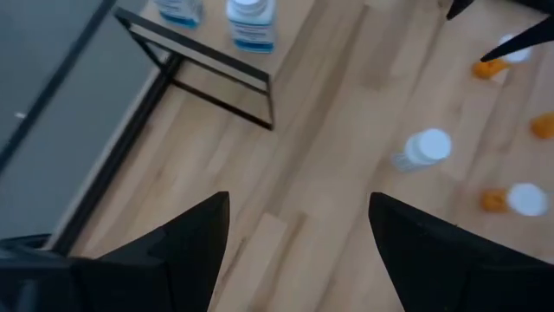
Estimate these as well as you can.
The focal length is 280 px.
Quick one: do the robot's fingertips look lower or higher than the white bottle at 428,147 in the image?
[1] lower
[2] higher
[1]
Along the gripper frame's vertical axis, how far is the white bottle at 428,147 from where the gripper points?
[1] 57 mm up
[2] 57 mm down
[2]
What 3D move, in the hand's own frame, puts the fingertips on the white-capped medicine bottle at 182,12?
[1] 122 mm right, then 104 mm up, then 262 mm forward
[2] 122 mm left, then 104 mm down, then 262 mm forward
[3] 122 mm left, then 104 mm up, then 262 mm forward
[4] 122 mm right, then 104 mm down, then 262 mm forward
[3]
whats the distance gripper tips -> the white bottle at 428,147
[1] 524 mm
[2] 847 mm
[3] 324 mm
[3]
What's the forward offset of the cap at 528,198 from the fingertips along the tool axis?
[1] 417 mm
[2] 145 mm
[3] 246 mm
[3]
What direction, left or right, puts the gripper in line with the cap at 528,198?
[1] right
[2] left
[1]
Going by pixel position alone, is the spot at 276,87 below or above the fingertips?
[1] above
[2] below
[1]
